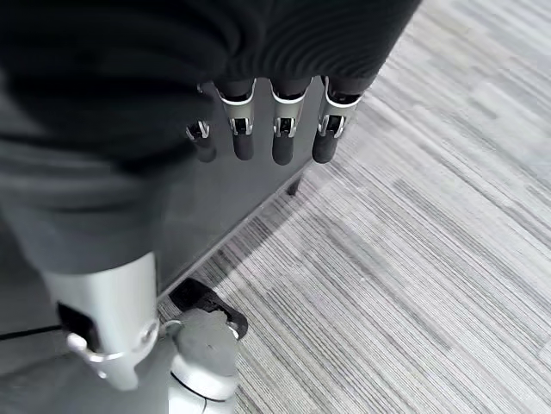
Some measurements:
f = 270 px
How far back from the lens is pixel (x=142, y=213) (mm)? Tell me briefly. Along the camera's viewing axis, pixel (x=142, y=213) is 70 mm out.
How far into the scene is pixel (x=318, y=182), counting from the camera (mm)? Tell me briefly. Pixel (x=318, y=182) is at a depth of 653 mm.
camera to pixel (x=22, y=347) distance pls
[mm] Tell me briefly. The camera sees pixel (x=22, y=347) at a depth of 189 mm.
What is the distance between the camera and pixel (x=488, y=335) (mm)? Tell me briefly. From the viewpoint of this photo, pixel (x=488, y=335) is 540 mm away.
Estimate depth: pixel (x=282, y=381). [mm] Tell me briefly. The range from the camera to pixel (x=282, y=381) is 534 mm.
